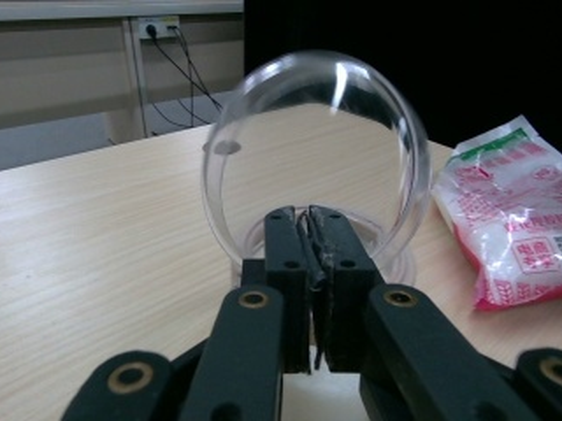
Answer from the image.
- Checking: how far is point (297, 355) from my camera right now? Use a full sentence.
- From the lens, point (297, 355) is about 3.4 in away.
- Quick one: depth of point (201, 32)? Use a full sentence.
- Judging by eye, point (201, 32) is 62.1 in from the camera.
- Which has more distance from the camera: point (27, 71) or point (155, 195)? Use a full sentence.
- In this photo, of point (155, 195) and point (27, 71), the more distant one is point (27, 71).
- Report the depth value at point (130, 272). Use a full sentence.
- The photo places point (130, 272) at a depth of 11.0 in.
- how far is it point (27, 71) to point (297, 355)
Use a full sentence.
- In the real scene, point (27, 71) and point (297, 355) are separated by 61.5 in, point to point.
- Nearer to camera: point (350, 390), or point (85, 255)? Use a full sentence.
- The nearer to the camera, of point (350, 390) and point (85, 255), is point (350, 390).
- Estimate the distance that separates point (350, 390) and point (201, 32). Use a full sentence.
- The distance separating point (350, 390) and point (201, 32) is roughly 65.7 in.
